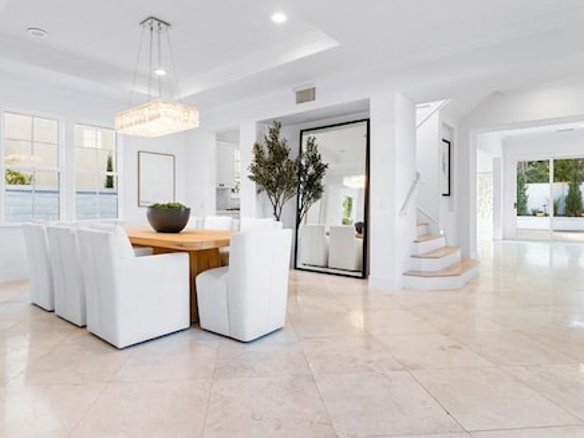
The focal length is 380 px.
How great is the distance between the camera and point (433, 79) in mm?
4171

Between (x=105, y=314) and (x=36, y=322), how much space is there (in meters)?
1.01

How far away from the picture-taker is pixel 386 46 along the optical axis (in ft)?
12.9

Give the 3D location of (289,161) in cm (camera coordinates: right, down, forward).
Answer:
(-4, -86, 563)

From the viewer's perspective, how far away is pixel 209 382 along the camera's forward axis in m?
2.24

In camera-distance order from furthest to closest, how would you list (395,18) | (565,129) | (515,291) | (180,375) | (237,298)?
1. (565,129)
2. (515,291)
3. (395,18)
4. (237,298)
5. (180,375)

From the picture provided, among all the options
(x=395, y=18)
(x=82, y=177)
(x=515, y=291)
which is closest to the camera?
(x=395, y=18)

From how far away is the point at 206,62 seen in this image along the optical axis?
190 inches

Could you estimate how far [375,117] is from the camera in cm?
461

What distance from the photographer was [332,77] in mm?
4825

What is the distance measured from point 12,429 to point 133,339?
1.00 meters

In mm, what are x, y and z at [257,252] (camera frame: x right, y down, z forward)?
(-260, 243, 2830)

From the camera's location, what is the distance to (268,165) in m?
5.49

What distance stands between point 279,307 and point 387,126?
2.59m

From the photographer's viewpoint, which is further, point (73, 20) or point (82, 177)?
point (82, 177)

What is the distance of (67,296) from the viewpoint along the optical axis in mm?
3200

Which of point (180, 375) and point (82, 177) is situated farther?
point (82, 177)

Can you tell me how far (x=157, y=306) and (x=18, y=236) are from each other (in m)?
3.34

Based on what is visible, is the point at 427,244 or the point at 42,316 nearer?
the point at 42,316

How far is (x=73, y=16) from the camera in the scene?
11.6 ft

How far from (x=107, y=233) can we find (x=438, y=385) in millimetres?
2282

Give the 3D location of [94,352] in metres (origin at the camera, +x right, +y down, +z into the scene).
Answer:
(-1.37, 0.92, 2.61)

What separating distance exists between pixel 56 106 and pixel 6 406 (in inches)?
181
